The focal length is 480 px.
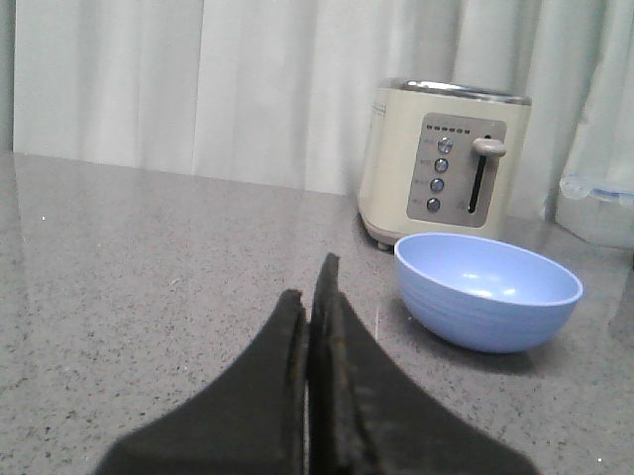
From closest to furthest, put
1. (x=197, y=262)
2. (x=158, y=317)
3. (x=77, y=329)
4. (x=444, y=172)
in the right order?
1. (x=77, y=329)
2. (x=158, y=317)
3. (x=197, y=262)
4. (x=444, y=172)

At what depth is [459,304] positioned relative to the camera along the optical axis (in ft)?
1.03

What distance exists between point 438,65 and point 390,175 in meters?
0.33

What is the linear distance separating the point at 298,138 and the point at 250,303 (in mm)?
431

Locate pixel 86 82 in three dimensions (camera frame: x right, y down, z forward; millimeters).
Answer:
(-352, -203, 747)

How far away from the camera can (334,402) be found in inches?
3.07

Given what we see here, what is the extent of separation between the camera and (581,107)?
73.9cm

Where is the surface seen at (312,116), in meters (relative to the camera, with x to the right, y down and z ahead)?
(-0.008, -0.154, 0.755)

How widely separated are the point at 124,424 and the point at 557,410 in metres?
0.25

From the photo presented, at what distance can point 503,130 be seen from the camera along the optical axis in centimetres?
48.0

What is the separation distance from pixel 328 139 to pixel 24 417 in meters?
0.59

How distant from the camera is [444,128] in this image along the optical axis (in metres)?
0.48

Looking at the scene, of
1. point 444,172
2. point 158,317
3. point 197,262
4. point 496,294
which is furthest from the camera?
point 444,172

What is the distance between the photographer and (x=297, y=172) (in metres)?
0.78

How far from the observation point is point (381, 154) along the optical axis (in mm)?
516

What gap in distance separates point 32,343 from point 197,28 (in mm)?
553

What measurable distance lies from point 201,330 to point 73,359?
3.11 inches

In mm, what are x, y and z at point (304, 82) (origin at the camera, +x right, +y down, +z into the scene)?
(-20, -203, 744)

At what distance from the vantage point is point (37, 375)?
0.876ft

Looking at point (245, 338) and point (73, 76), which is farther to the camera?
point (73, 76)

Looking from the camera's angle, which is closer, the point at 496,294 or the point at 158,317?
the point at 158,317

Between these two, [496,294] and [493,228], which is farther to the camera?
[493,228]

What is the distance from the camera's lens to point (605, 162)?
76.2 cm
